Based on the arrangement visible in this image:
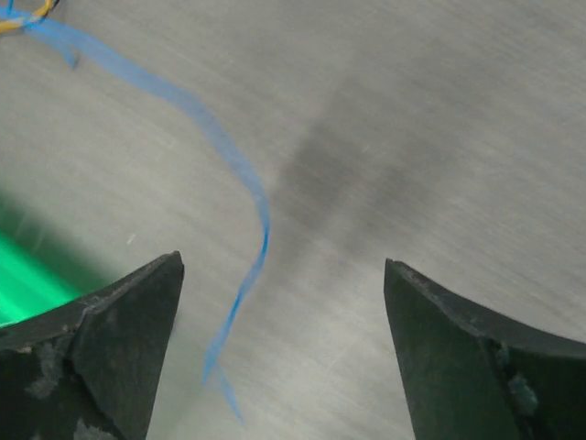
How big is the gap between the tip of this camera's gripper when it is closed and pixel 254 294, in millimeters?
100

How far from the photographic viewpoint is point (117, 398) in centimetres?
9.6

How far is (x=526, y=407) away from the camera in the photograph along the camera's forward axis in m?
0.062

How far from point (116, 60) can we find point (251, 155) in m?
0.099

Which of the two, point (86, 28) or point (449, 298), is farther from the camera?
point (86, 28)

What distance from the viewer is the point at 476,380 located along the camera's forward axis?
0.078m

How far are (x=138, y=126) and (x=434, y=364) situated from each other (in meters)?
0.210

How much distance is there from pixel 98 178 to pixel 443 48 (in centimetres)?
21.4

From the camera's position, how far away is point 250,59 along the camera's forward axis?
0.222 metres

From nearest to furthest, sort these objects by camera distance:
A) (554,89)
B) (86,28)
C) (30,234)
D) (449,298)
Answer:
(449,298) < (554,89) < (86,28) < (30,234)

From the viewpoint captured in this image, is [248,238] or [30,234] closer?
[248,238]

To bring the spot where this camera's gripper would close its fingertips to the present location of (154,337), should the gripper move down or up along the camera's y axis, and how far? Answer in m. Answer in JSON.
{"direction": "down", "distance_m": 0.019}

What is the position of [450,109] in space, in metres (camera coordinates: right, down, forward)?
(0.084, -0.059, 0.212)

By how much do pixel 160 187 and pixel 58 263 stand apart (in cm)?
9.1

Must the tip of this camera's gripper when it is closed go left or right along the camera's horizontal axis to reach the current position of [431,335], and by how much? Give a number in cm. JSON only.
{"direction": "right", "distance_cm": 4.0}

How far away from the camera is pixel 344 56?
0.707ft

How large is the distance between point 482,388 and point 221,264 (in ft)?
0.609

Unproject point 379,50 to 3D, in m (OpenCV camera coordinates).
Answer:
(0.046, -0.091, 0.213)

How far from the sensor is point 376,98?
21.6cm

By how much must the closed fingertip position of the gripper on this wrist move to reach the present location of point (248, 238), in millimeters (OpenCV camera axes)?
(-22, -6, 89)

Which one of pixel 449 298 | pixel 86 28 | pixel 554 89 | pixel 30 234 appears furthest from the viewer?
pixel 30 234

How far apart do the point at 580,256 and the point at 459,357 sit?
0.176m

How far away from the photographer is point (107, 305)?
9.3cm

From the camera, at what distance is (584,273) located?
215mm

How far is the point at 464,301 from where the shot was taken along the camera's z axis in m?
0.101

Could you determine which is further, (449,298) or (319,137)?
(319,137)

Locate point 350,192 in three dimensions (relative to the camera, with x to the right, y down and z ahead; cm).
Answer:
(3.2, -1.5, 22.6)
